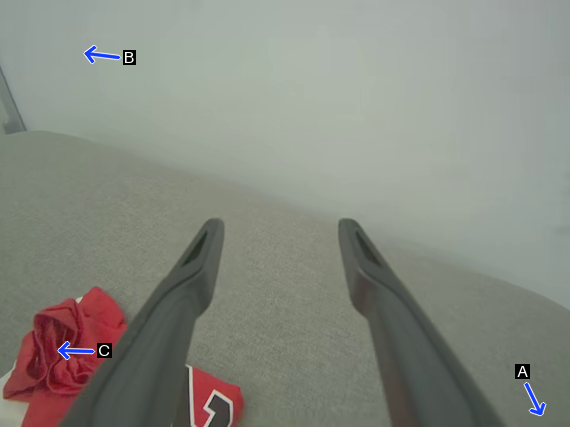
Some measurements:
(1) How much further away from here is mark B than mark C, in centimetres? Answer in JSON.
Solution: {"estimate_cm": 45.3}
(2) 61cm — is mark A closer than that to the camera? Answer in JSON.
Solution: {"estimate": true}
